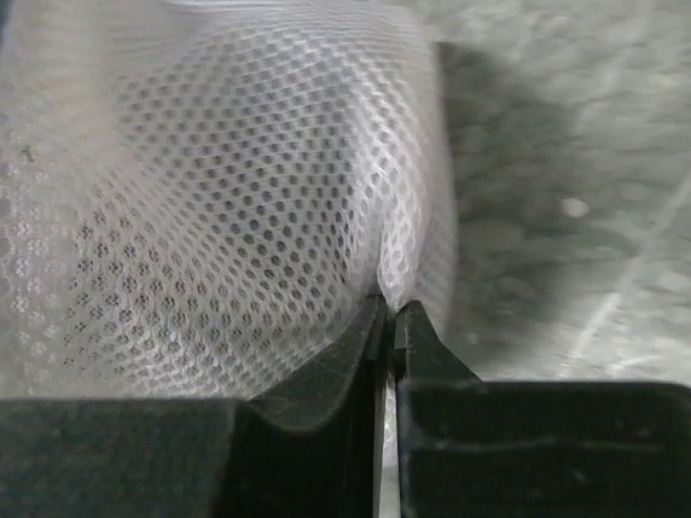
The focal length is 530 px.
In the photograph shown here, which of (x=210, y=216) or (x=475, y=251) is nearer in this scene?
(x=210, y=216)

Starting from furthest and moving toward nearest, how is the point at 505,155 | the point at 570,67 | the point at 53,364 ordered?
the point at 505,155 > the point at 570,67 > the point at 53,364

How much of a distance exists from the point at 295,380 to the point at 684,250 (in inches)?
5.22

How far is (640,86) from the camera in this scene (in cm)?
15.3

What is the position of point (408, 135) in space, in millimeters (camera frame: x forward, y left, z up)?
(154, -19, 37)

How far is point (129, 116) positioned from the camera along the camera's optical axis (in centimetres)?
15.8

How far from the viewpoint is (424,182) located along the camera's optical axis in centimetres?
15.3

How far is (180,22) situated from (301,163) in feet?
0.203

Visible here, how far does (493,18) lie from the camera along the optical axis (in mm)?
183

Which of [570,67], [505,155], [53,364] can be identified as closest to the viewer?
[53,364]

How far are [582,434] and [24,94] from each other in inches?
6.08

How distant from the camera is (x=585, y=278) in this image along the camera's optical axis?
17.5 centimetres

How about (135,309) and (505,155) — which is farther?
(505,155)

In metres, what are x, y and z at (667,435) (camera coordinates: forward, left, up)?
(0.030, -0.020, -0.011)

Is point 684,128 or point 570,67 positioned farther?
point 570,67

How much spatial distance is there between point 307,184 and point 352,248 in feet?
0.079

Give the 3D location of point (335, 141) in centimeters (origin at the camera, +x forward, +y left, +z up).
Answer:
(16.1, 0.3, 3.6)

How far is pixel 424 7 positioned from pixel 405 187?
0.307 ft

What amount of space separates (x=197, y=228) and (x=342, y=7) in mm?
90

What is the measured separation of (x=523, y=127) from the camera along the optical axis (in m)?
0.182

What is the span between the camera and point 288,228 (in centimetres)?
16.0

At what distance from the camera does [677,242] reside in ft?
0.502

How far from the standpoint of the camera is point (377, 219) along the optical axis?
15.5 cm
